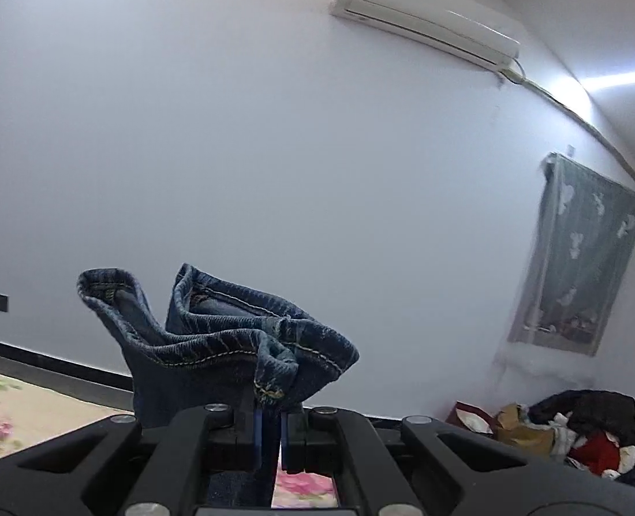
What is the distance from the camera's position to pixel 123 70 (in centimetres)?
156.1

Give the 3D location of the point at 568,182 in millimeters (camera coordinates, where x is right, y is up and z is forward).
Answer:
(1363, 421, 2004)

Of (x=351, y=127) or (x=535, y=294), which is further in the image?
(x=535, y=294)

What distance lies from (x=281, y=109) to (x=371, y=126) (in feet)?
1.287

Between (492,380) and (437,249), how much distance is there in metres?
0.844

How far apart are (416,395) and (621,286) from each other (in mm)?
1513

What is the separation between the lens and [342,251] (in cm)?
184.4

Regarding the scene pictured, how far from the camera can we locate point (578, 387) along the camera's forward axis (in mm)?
2241

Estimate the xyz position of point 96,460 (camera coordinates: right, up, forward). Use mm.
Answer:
(-42, -39, 67)

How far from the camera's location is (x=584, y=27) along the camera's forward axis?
1.584m

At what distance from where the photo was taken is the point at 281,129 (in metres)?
1.720

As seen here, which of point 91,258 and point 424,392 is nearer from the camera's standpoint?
point 91,258

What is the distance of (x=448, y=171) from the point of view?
188.2cm

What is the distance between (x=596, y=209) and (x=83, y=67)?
270.4 centimetres

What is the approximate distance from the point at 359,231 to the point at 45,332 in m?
1.527

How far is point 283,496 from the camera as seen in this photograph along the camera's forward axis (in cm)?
66.7

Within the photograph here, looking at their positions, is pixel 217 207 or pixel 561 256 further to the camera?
pixel 561 256

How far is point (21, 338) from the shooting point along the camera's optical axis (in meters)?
1.666

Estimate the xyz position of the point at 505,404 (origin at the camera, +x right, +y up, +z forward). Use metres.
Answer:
(1.103, -0.820, 2.188)

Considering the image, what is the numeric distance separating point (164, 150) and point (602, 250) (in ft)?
7.860

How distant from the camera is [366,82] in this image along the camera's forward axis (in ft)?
5.759
